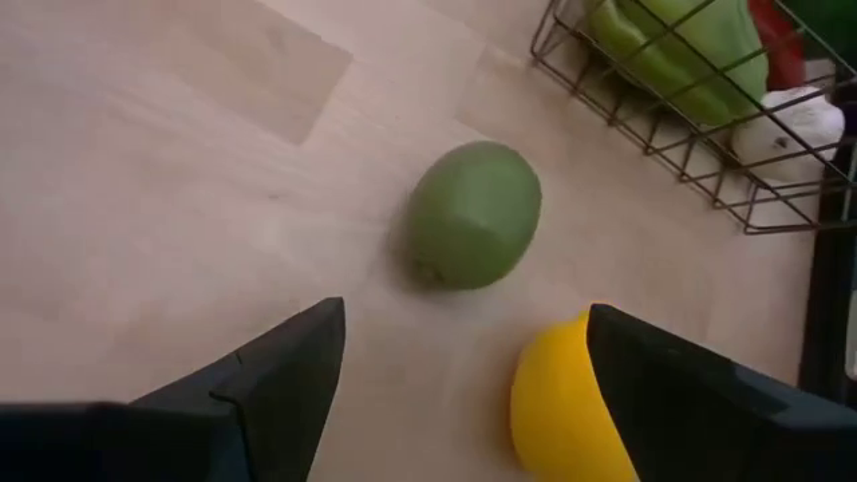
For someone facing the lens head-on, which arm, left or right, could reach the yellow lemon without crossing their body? left
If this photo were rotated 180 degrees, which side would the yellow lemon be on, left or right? left
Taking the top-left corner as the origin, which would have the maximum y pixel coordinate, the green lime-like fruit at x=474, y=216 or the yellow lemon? the yellow lemon
